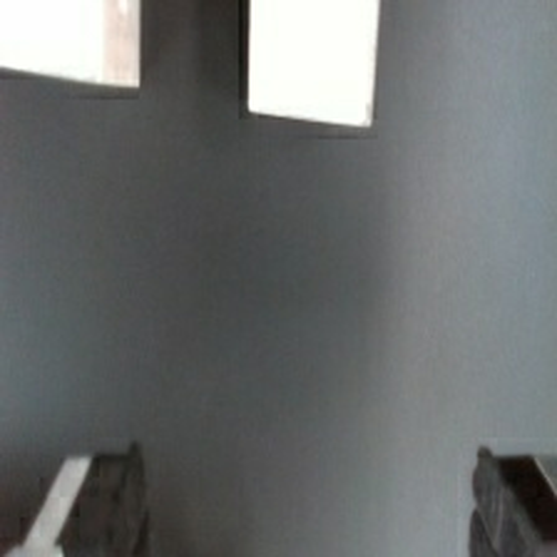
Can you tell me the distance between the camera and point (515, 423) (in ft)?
0.479

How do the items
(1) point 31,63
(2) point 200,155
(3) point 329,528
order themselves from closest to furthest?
(1) point 31,63 → (2) point 200,155 → (3) point 329,528

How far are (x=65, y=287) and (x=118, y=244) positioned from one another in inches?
0.77

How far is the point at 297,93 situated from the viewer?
0.308 ft

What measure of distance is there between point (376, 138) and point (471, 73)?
32 millimetres

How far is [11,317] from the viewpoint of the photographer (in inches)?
5.17

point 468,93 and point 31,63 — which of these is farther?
point 468,93

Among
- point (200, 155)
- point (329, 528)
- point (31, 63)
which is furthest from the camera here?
point (329, 528)

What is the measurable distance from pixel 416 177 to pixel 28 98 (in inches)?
4.90

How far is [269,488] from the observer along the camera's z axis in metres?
0.144

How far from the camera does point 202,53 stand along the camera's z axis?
0.122m

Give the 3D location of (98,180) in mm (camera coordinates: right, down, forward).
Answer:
(-59, -17, 127)

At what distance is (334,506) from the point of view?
14.7 cm

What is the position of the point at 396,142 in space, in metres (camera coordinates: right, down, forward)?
(0.038, -0.024, 0.130)

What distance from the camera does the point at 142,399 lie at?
137 millimetres

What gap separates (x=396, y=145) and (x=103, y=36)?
0.290ft

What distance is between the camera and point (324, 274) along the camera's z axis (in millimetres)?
135

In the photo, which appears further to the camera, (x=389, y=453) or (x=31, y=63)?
(x=389, y=453)

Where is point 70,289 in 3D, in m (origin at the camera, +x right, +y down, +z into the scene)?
(-0.070, 0.003, 0.131)

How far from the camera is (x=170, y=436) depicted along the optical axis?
13.9cm
